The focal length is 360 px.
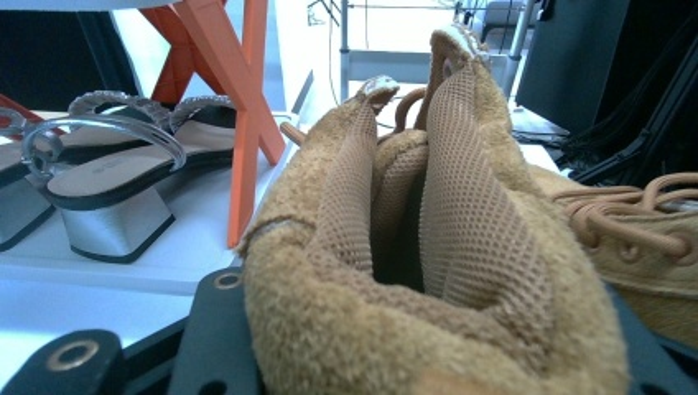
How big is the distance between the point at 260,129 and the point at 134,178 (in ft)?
0.305

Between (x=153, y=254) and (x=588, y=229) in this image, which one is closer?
(x=588, y=229)

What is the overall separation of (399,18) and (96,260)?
177.3 centimetres

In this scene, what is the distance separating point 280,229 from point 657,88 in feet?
4.712

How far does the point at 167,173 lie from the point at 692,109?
125.2 cm

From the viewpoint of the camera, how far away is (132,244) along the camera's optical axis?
23.2 centimetres

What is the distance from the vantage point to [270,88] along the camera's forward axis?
5.446 ft

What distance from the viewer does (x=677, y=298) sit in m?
0.110

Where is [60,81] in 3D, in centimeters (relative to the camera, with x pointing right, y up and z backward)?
(-101.3, 40.6, -124.8)

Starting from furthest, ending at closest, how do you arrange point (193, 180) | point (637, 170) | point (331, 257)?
point (637, 170) > point (193, 180) > point (331, 257)

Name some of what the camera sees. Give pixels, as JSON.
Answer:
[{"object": "tan suede lace-up boot", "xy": [428, 272]}]

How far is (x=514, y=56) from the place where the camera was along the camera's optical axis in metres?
1.513

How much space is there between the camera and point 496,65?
1.562 metres

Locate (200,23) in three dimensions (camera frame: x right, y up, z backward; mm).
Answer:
(-71, 82, -170)

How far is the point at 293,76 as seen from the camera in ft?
5.993

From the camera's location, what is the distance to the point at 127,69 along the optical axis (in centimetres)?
158.1

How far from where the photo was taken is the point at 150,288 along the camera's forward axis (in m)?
0.226

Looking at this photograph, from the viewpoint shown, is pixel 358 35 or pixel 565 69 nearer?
pixel 565 69
